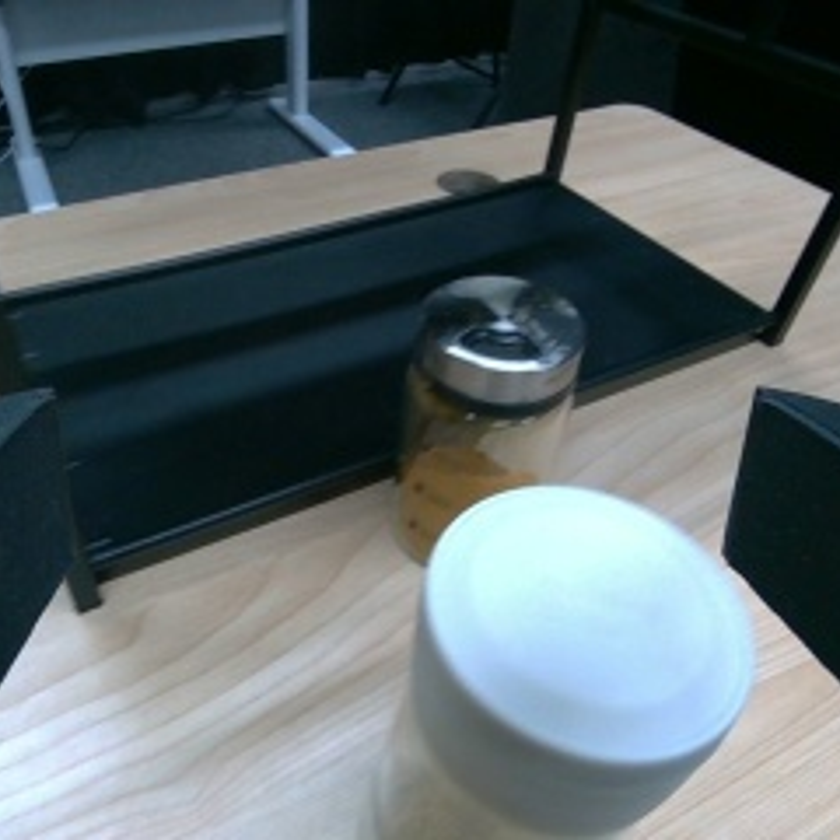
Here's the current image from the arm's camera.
Question: Let's figure out how wide the brushed metal lid @ x=502, y=341 is. (in cm)
Answer: 4.8 cm

Question: Ranking the white-lidded jar @ x=582, y=656 and the brushed metal lid @ x=502, y=341 by distance from the camera, which comes out farther?
Answer: The brushed metal lid

Question: What's the spatial distance between the white-lidded jar @ x=582, y=656 and the brushed metal lid @ x=502, y=341 in cm?
Answer: 13.1 cm

